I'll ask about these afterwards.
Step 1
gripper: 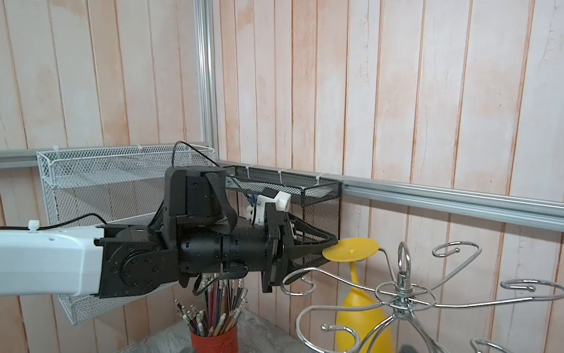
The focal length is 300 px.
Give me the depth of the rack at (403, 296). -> 27.7 centimetres
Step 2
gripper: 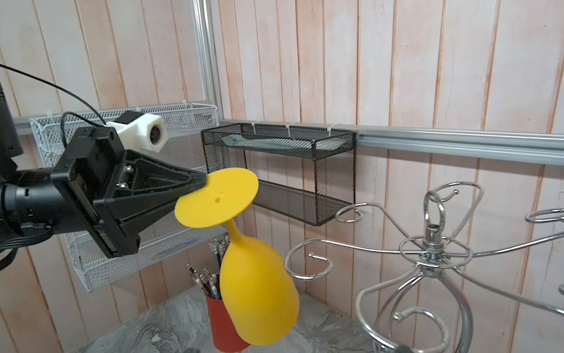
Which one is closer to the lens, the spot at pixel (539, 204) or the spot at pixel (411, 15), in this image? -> The spot at pixel (539, 204)
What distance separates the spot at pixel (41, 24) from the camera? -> 60.2 centimetres
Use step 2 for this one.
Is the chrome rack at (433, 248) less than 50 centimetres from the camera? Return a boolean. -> True
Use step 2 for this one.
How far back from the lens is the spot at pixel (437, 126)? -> 46.6 centimetres
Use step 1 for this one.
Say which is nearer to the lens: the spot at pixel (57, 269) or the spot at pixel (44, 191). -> The spot at pixel (57, 269)
